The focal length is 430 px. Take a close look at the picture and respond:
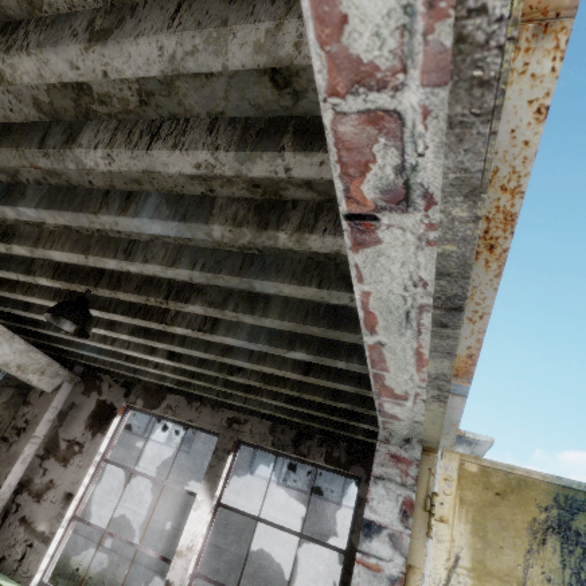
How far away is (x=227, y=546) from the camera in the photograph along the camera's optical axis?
14525mm

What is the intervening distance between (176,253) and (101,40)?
5.28 feet

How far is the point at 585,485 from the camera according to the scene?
2121 mm

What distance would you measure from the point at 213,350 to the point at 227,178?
2473 mm

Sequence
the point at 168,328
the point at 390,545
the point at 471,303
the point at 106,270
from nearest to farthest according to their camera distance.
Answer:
1. the point at 390,545
2. the point at 471,303
3. the point at 106,270
4. the point at 168,328

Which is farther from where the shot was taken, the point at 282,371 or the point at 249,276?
the point at 282,371

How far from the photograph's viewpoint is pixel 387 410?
87.2 inches

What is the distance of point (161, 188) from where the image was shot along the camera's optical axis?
249 centimetres

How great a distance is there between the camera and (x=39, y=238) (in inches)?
135

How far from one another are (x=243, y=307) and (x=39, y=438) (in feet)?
17.2

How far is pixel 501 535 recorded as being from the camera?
2.11 m

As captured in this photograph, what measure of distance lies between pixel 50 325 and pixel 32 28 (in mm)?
4834

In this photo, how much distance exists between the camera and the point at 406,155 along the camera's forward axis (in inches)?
33.7

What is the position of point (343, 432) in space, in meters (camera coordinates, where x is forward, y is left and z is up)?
(5.30, -0.58, -1.63)

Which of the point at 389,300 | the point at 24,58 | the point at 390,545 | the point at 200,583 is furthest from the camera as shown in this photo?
the point at 200,583

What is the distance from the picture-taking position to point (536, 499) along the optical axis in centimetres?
214

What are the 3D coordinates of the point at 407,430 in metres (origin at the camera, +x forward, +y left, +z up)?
(2.39, -0.60, -0.72)

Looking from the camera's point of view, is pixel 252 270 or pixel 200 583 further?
pixel 200 583

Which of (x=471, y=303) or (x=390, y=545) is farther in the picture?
(x=471, y=303)

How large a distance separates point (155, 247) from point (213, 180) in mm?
985

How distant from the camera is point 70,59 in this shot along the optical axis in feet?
5.36

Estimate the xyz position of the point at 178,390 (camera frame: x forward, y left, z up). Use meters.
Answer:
(6.56, 1.76, -1.45)

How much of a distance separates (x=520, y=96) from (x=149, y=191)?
1.97 m
